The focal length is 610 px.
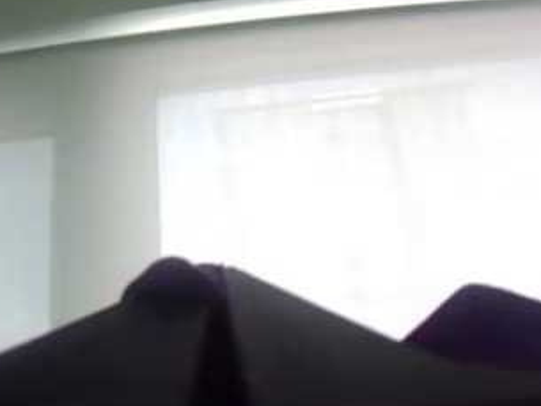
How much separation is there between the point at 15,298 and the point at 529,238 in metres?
0.661

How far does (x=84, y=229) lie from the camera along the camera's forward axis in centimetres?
76.3

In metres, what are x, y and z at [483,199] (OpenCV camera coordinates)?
(0.273, 0.001, 0.753)

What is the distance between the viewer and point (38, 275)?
0.746 m

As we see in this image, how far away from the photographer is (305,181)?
771mm

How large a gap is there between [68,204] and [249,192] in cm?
23.8

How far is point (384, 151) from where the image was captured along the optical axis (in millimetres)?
778

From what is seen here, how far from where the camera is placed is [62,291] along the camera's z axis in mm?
739

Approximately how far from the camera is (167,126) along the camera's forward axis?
801 mm

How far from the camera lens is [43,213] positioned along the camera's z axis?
0.770 metres

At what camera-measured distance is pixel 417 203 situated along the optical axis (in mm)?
757

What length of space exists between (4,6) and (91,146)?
29.2 cm

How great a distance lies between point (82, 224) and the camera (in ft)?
2.508

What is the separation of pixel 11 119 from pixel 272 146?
1.225ft

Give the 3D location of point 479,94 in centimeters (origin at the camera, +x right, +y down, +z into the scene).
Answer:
(28.8, -14.1, 79.3)

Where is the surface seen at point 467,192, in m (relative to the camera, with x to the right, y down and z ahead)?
(0.252, -0.009, 0.757)

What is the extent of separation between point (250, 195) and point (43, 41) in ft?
1.263

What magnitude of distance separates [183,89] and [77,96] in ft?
0.502
